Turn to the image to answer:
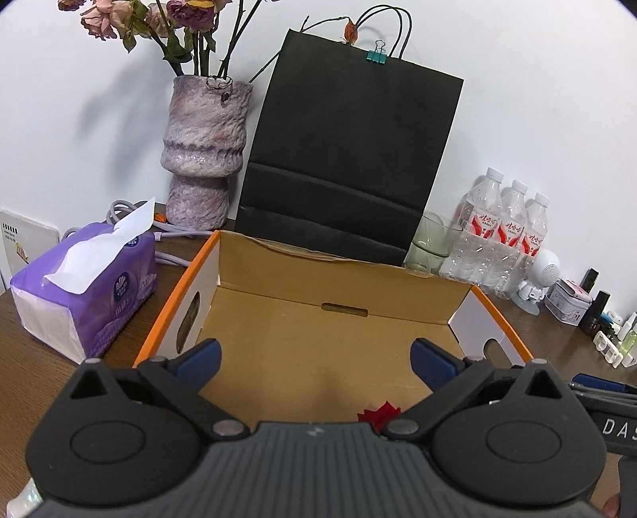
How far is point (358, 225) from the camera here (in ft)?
1.355

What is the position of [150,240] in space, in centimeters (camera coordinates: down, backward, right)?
(-2.8, -26.4, -16.6)

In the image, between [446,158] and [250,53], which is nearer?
[250,53]

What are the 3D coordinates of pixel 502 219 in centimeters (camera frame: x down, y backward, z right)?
(-8.7, -45.2, 32.9)

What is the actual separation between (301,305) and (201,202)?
0.226m

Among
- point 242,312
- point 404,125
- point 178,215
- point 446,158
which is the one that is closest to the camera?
point 242,312

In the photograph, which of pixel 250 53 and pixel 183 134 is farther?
pixel 250 53

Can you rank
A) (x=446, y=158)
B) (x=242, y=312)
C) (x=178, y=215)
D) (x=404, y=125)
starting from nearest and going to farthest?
(x=242, y=312) < (x=404, y=125) < (x=178, y=215) < (x=446, y=158)

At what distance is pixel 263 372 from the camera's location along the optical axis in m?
0.249

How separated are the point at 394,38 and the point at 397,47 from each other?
0.68 inches

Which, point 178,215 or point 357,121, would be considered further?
point 178,215

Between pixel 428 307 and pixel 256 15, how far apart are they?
0.540 m

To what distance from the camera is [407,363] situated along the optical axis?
11.88 inches

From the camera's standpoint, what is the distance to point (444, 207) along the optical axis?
1.662ft

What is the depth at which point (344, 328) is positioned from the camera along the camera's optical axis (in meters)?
0.330

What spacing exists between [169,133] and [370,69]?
0.963 ft

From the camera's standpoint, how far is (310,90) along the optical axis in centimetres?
34.0

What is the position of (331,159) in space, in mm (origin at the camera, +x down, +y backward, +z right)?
(-145, -378, 19)

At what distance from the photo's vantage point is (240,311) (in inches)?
12.25

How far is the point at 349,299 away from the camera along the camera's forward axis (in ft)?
1.157

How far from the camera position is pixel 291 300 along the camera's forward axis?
0.349 metres

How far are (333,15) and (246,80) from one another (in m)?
0.186

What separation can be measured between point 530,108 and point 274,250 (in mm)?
533
